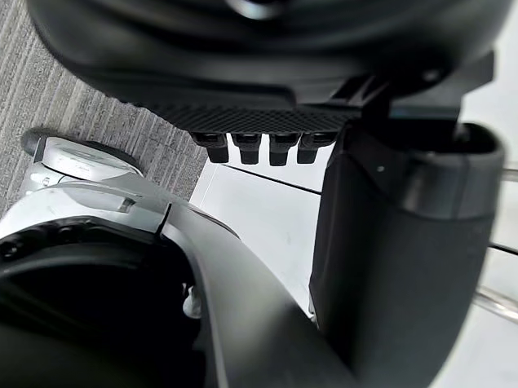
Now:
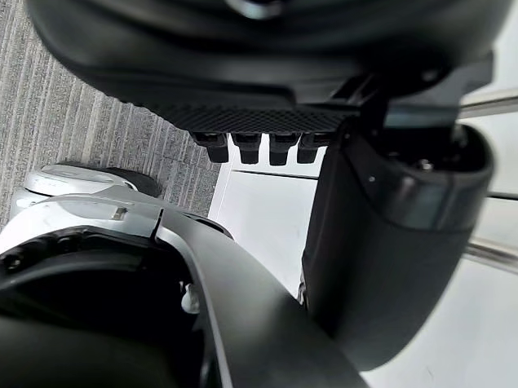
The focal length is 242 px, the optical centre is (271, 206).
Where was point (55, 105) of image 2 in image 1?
[38, 65]
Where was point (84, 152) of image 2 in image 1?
[63, 121]
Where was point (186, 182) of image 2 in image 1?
[170, 167]
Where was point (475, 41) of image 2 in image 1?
on the gripper
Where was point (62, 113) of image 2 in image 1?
[44, 75]
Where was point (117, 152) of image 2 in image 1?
[99, 125]
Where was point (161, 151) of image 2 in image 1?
[148, 132]
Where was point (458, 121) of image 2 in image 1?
on the gripper
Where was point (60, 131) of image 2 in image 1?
[40, 94]
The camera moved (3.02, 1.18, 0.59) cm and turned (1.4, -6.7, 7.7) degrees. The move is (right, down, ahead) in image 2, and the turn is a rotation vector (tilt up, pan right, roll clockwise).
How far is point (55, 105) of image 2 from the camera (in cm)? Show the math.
Match in image 1: (38, 65)
Lens distortion: too large to triangulate
Depth by eye ≈ 48.0 cm
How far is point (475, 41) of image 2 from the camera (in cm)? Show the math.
Match in image 1: it moves with the camera, so can't triangulate
Depth by eye ≈ 4.2 cm
